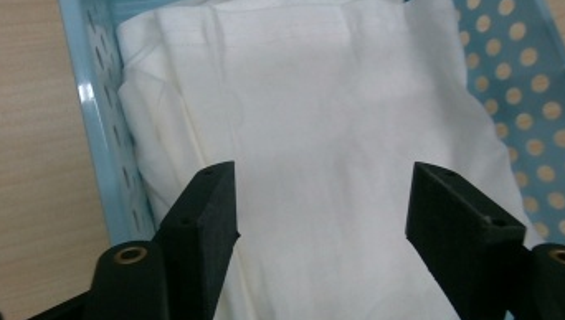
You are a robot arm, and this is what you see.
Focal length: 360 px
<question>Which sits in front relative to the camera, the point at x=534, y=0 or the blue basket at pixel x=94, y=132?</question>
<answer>blue basket at pixel x=94, y=132</answer>
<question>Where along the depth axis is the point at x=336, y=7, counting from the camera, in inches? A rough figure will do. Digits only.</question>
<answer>9</answer>
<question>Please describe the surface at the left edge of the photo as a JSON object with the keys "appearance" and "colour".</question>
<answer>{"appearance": "wood grain", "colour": "light brown"}</answer>
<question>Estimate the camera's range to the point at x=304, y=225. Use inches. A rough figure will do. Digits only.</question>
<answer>7</answer>
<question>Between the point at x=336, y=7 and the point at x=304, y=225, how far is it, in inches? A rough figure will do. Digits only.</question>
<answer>5</answer>
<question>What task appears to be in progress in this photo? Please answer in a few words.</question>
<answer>Handling white fabric in a container</answer>
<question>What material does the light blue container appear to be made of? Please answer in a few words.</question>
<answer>Plastic</answer>
